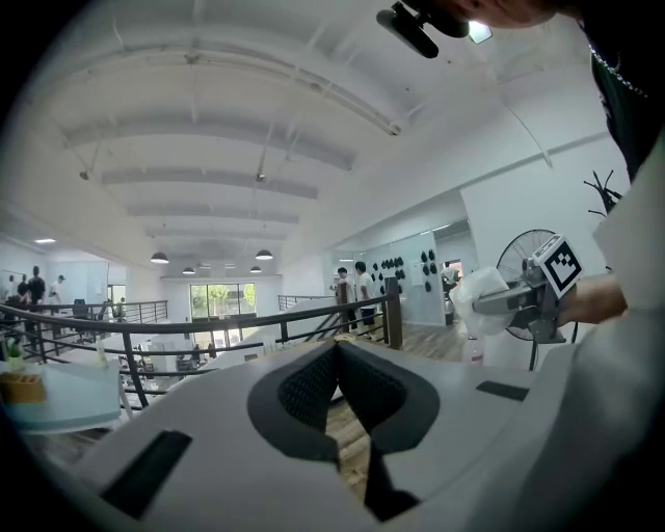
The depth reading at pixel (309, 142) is 2.34 meters.
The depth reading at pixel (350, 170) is 2.92 meters.
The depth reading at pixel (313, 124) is 1.96 meters.
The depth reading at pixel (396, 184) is 2.15 meters.
